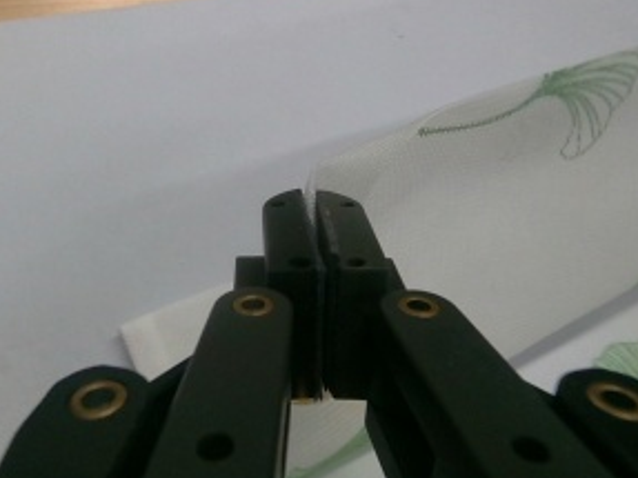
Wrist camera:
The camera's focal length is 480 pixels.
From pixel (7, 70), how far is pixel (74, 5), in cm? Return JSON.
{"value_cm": 5.7}
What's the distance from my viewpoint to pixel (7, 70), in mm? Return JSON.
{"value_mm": 190}
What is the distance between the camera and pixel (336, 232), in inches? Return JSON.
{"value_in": 3.9}
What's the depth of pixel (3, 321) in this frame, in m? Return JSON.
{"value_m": 0.137}
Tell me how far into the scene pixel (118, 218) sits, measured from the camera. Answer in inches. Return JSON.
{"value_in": 6.5}
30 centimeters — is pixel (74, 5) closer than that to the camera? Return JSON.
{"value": true}
